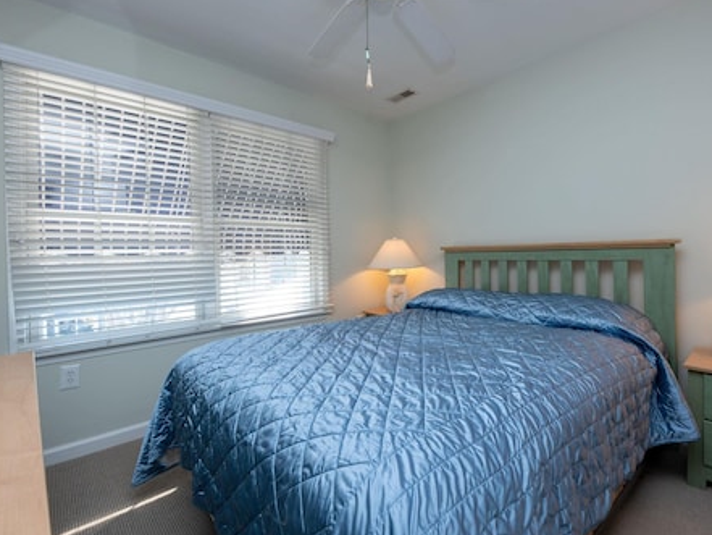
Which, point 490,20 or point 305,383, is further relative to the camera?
point 490,20

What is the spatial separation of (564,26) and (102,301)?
3.09m

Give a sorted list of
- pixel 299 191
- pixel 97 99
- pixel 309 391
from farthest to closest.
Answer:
pixel 299 191 → pixel 97 99 → pixel 309 391

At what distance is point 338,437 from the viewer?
2.94 feet

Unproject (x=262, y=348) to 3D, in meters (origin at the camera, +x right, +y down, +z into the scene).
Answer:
(-0.39, 0.34, 1.68)

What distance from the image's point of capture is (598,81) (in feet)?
7.05

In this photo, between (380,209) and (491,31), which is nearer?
(491,31)

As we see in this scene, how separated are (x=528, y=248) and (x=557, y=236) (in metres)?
0.20

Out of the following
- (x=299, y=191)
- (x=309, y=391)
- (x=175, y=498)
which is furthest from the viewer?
(x=299, y=191)

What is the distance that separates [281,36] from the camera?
7.35 feet

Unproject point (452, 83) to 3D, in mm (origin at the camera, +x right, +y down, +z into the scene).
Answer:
(755, -1419, 2766)

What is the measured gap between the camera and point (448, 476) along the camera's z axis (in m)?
0.79

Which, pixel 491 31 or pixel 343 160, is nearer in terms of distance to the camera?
pixel 491 31

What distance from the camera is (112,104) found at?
225 cm

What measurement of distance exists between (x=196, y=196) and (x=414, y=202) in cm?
179

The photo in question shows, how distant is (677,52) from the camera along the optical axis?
1841 mm

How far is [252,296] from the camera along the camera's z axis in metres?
2.84

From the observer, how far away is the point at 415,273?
135 inches

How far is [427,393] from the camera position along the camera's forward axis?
1.09 m

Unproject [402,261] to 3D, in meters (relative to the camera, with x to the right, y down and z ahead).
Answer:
(0.41, -0.07, 3.12)

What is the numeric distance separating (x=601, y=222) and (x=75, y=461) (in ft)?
10.7

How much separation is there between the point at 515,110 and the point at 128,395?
10.2 ft

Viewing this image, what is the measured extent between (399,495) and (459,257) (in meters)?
2.37
